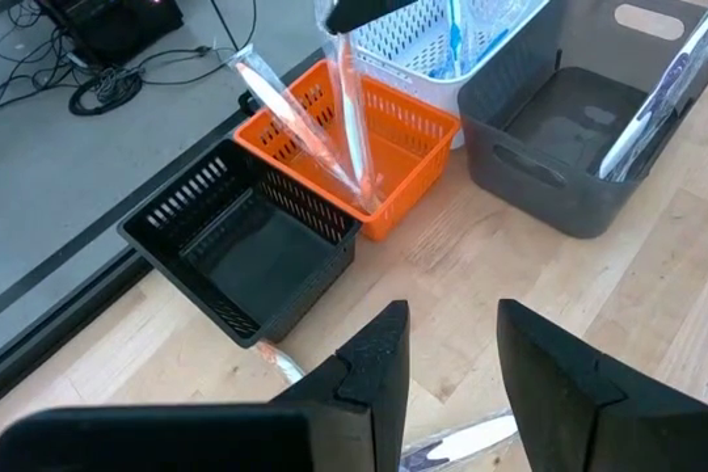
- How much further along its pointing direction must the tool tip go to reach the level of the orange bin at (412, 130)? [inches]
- 10.7 inches
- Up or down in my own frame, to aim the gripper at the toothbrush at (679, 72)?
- up
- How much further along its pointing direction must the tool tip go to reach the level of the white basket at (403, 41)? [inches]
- 15.0 inches
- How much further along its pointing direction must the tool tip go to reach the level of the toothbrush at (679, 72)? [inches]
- 9.4 inches
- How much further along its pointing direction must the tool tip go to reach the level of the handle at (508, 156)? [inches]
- 8.0 inches
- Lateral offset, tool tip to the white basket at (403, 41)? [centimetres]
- left by 2.0 centimetres
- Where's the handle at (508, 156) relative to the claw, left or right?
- right
